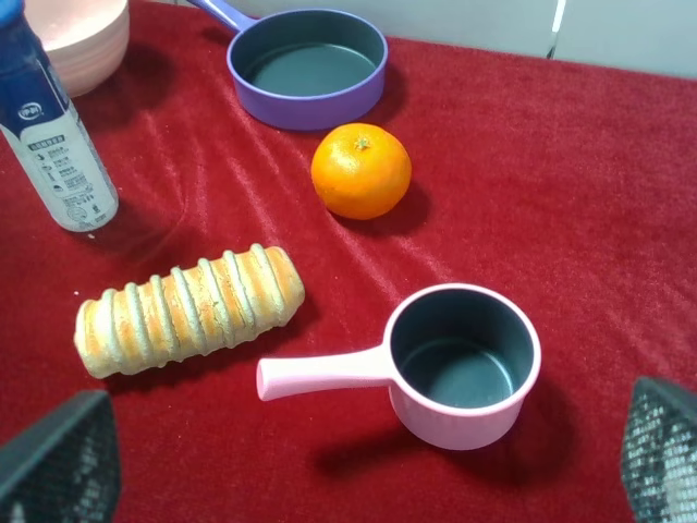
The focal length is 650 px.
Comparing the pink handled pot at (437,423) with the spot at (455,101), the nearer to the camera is the pink handled pot at (437,423).
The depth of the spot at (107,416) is 10.4 centimetres.
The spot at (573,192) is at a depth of 51.7 centimetres.
